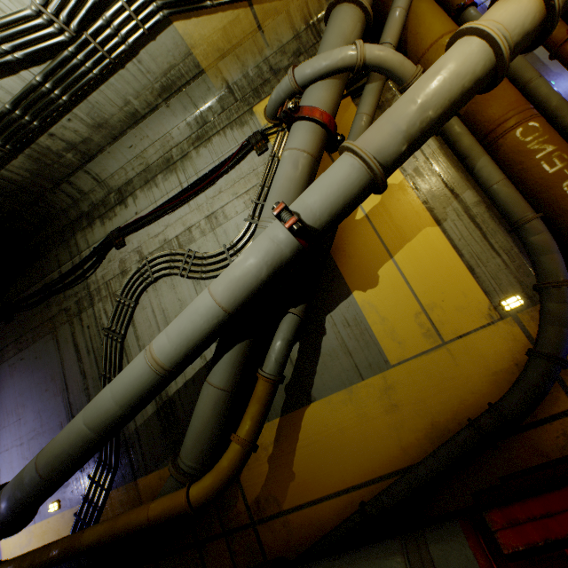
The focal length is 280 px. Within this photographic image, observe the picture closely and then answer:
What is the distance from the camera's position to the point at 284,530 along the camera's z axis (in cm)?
354

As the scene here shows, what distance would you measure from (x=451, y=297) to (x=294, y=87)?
322 cm

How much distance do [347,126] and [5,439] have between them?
806cm

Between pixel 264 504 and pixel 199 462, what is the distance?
1.13 meters

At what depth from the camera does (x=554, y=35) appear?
351cm

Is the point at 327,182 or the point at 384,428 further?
the point at 384,428

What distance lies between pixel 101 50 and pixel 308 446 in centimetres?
574

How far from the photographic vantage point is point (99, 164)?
17.0 ft

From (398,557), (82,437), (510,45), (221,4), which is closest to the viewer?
(398,557)

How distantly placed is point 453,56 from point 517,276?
2.34m

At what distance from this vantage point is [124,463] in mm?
4398

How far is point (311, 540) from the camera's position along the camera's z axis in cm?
343

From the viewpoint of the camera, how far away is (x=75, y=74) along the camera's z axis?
150 inches

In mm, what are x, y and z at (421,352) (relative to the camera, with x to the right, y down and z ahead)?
(1628, 816, 3371)

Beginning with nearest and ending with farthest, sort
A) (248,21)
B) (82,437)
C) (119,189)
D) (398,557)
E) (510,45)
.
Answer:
(398,557)
(510,45)
(82,437)
(248,21)
(119,189)

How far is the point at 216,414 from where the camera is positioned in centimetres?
330

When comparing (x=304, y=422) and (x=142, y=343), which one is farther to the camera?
(x=142, y=343)

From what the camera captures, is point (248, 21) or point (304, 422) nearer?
point (304, 422)

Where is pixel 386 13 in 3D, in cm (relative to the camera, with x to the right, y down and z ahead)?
(145, -381, 401)

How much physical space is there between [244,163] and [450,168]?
294 cm

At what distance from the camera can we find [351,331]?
3.66m

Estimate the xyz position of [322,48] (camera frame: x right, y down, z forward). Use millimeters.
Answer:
(490, -2988, 3602)

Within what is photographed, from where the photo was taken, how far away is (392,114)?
268 centimetres
